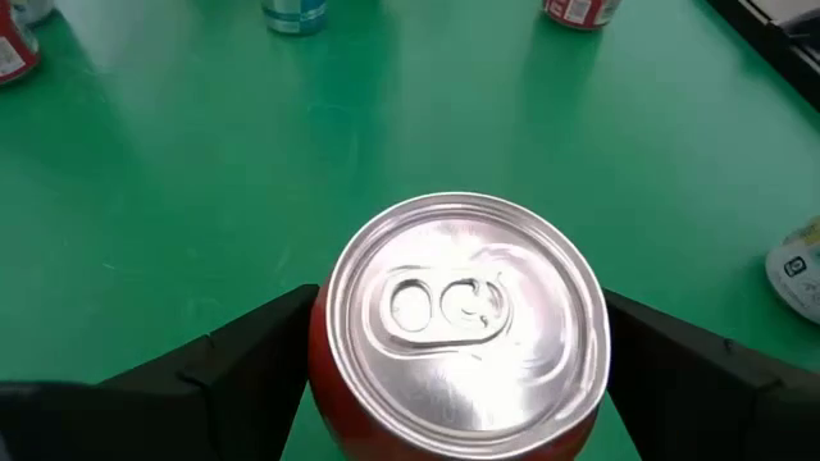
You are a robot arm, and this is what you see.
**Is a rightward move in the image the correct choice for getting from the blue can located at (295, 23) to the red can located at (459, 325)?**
yes

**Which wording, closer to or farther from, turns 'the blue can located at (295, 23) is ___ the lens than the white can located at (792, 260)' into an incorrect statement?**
closer to

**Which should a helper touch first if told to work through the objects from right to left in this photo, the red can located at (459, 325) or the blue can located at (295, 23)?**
the red can

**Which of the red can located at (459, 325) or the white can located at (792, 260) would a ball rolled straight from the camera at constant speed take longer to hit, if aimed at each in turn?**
the white can

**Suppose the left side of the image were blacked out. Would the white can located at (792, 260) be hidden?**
no

